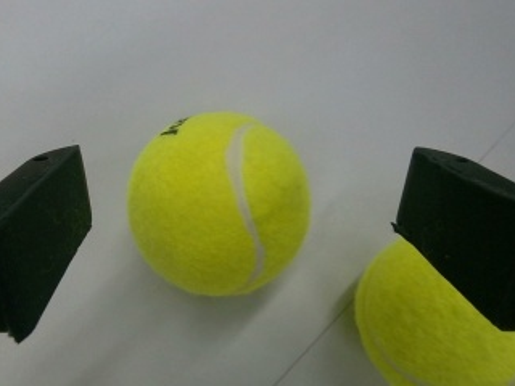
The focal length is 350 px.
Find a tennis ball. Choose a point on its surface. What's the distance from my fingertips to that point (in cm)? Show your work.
Where the fingertips would meet: at (237, 177), depth ≈ 10.8 cm
Tennis ball: at (218, 197), depth ≈ 9.8 cm
Forward = object depth - fingertip depth = 9.8 - 10.8 = -1.0 cm
Right of the fingertips ≈ -0.6 cm
Down from the fingertips ≈ 0.6 cm
Straight-line distance = sqrt(forward^2 + right^2 + down^2) = sqrt((-1.0)^2 + (-0.6)^2 + 0.6^2) = 1.3 cm
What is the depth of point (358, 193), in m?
0.17
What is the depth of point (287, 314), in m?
0.15
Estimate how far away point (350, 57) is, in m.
0.20
